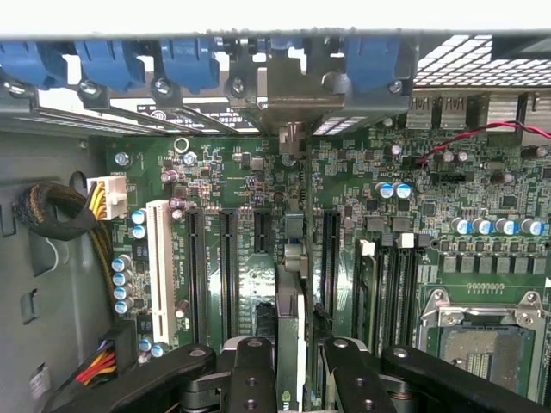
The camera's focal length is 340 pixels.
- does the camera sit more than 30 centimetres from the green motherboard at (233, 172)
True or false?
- False.
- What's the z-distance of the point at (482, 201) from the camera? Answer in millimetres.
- 197 millimetres.
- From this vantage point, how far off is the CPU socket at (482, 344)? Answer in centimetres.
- 20.8 centimetres.
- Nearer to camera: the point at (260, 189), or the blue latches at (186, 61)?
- The blue latches at (186, 61).
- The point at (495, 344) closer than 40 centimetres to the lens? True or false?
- True.
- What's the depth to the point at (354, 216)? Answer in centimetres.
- 20.2 centimetres.
